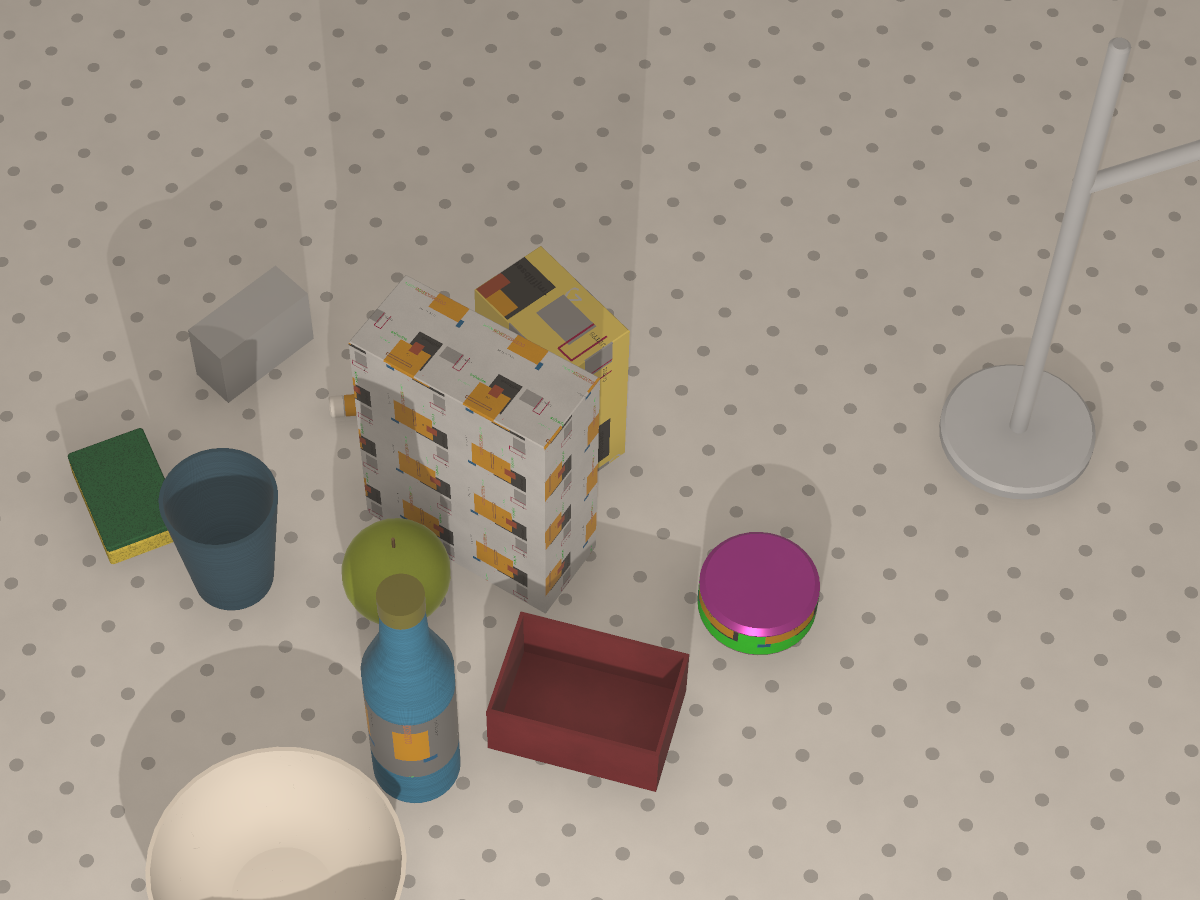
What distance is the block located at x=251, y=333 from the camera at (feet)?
6.3 feet
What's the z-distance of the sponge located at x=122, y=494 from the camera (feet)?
6.2 feet
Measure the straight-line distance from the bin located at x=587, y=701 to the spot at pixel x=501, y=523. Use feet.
0.5 feet
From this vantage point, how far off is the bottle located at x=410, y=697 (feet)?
5.5 feet
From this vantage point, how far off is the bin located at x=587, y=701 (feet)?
6.0 feet
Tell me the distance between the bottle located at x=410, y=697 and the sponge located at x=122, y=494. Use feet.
1.1 feet
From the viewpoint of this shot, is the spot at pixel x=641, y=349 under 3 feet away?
No
